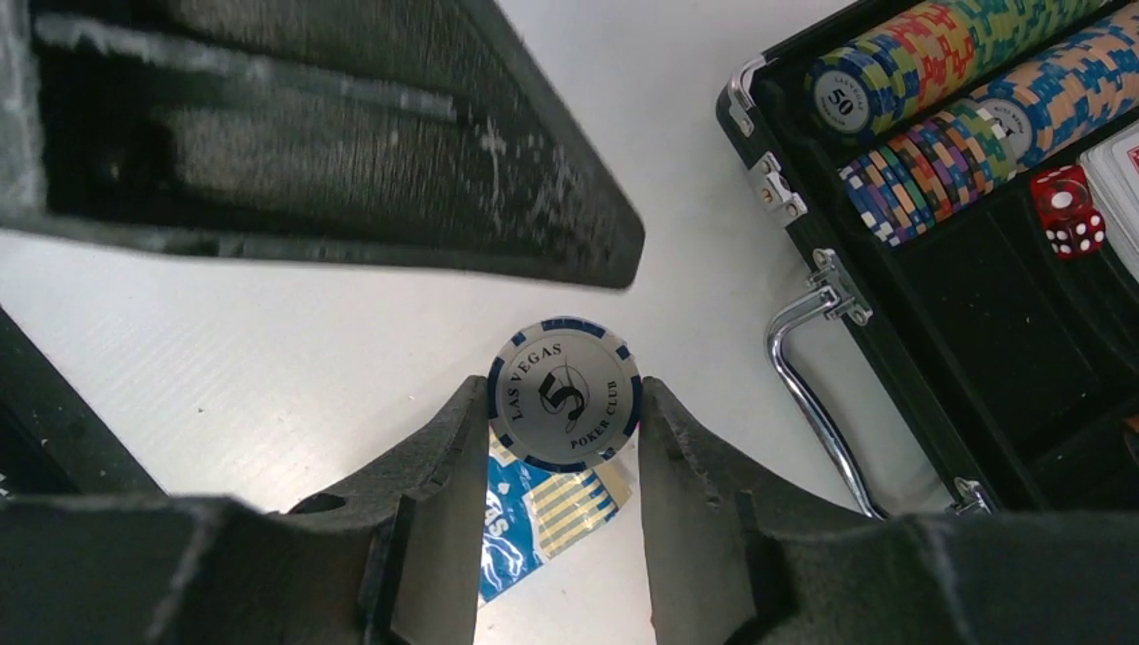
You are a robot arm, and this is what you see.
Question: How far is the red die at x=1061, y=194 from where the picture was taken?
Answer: 233 millimetres.

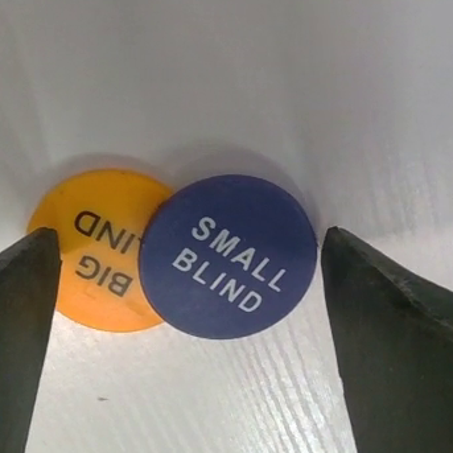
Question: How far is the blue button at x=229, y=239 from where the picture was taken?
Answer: 145 millimetres.

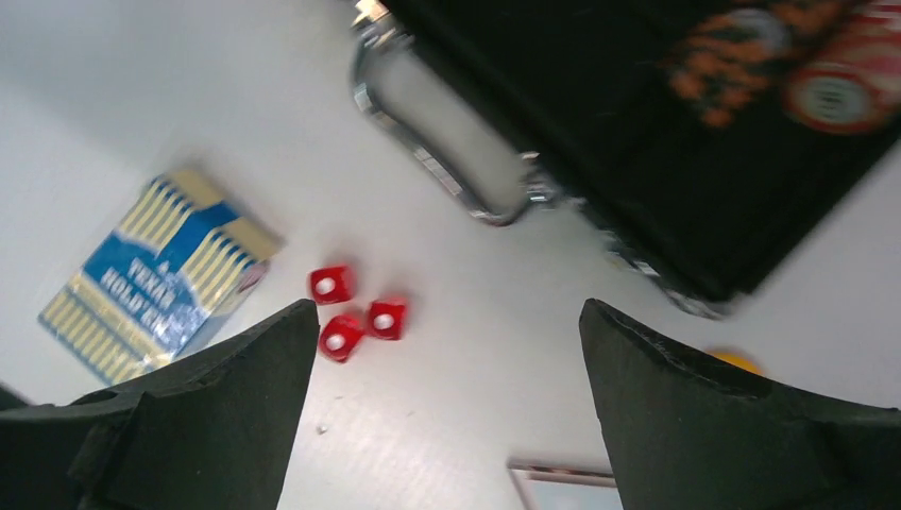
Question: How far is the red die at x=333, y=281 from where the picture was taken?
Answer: 219 millimetres.

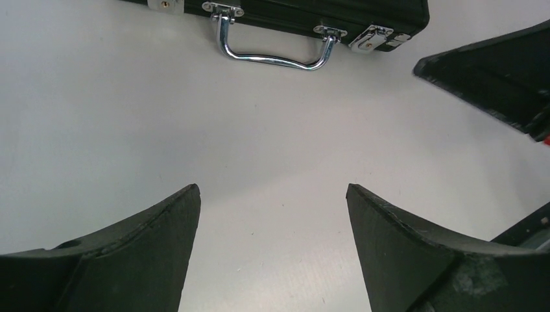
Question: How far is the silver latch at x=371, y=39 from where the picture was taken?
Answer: 283 millimetres.

